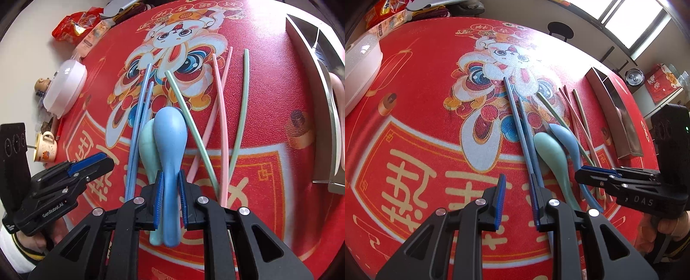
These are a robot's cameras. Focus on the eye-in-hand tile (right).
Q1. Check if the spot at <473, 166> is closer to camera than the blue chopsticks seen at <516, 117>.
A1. yes

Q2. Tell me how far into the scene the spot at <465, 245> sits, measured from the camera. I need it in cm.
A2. It's about 4.2cm away.

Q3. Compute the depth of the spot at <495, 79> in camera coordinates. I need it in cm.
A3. Estimated at 20.3cm.

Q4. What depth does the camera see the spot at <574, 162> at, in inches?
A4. 6.5in, roughly.

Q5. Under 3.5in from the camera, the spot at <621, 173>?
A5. no

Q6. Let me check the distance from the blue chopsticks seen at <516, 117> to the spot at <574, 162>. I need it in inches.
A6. The distance is about 3.9in.

